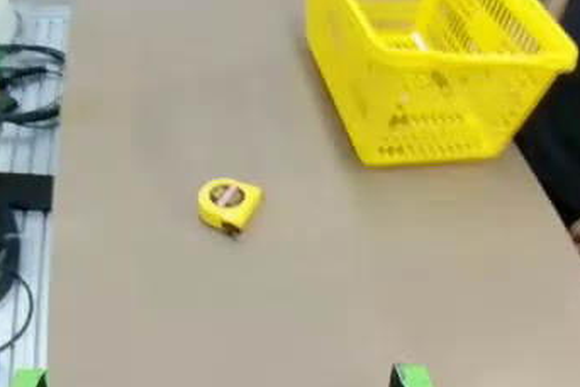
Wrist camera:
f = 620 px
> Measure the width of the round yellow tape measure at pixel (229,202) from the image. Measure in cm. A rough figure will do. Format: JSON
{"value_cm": 6}
